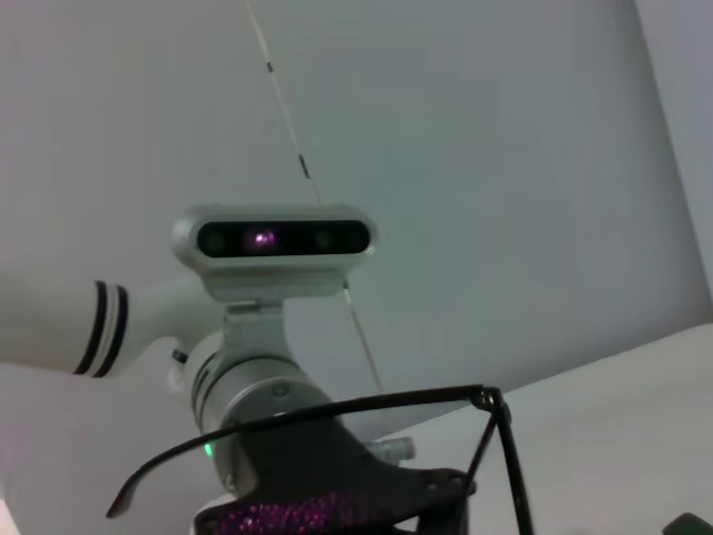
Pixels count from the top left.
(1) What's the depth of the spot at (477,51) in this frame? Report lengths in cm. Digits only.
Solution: 67.5
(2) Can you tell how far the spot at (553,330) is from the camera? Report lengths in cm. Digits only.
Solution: 73.7
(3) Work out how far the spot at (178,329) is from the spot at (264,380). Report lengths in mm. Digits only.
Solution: 99
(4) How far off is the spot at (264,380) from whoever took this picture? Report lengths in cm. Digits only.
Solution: 28.2
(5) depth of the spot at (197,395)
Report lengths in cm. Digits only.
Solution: 31.2
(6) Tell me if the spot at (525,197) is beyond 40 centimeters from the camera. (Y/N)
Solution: Y
